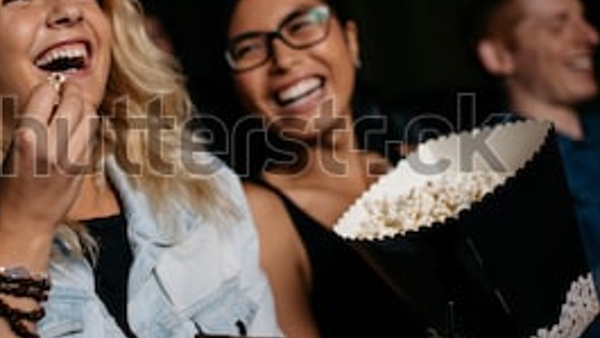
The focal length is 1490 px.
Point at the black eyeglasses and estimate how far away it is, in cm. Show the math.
Location: (288, 32)
Opposite edges: (227, 60), (329, 17)
Apparent size = sqrt((329 - 227)**2 + (60 - 17)**2) = 111 px
Real size ~ 12.8 cm
Depth = focal length * real size / apparent size = 1490 * 12.8 / 111 = 171.8 cm
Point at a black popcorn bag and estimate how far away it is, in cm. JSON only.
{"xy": [483, 246], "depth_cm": 128.5}
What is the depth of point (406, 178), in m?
1.511
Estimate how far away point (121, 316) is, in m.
1.402
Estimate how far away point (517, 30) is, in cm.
202.4
